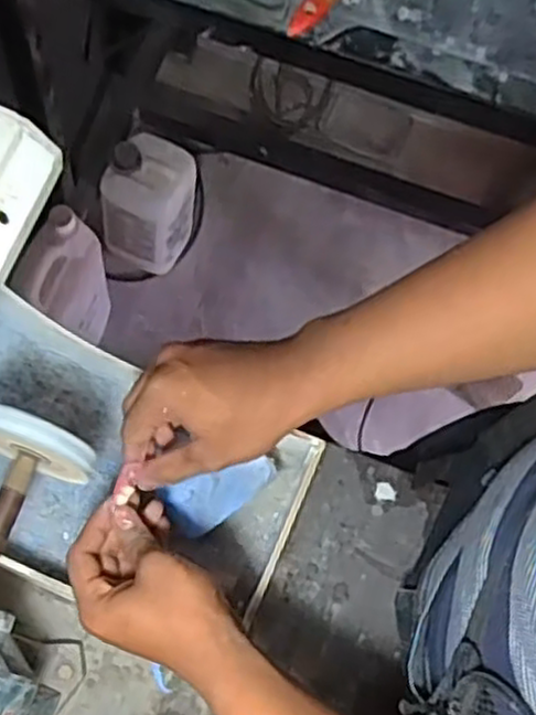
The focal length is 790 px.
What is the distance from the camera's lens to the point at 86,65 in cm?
131.7

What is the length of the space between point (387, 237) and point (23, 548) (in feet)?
3.571

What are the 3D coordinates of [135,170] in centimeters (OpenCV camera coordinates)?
(-22.0, -29.3, 134.3)

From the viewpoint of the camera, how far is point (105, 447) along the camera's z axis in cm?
64.4

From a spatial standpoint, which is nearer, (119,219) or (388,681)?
(388,681)

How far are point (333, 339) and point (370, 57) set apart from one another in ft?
1.477

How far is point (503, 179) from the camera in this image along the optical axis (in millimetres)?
1640

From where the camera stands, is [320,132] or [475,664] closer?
[475,664]

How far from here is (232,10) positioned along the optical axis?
2.741 feet

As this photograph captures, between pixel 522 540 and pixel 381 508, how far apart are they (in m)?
0.287

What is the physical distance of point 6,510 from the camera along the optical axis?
1.673 feet

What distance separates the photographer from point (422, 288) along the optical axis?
46.4cm

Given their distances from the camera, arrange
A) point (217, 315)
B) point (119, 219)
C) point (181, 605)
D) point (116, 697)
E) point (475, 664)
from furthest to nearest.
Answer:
point (217, 315)
point (119, 219)
point (116, 697)
point (181, 605)
point (475, 664)

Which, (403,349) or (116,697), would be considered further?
(116,697)

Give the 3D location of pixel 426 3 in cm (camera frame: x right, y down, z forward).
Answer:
(14.3, -32.7, 87.0)

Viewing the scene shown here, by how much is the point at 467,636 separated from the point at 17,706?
271 mm

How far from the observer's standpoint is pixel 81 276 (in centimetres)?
125.3

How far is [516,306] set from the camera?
0.446 m

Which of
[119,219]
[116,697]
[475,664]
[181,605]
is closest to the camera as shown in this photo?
[475,664]

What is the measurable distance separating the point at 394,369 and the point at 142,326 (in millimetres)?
1053

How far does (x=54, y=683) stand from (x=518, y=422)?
38.3 centimetres

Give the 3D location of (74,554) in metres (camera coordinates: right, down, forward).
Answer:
(-0.127, 0.129, 0.498)

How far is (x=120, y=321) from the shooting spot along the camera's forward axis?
147.7cm
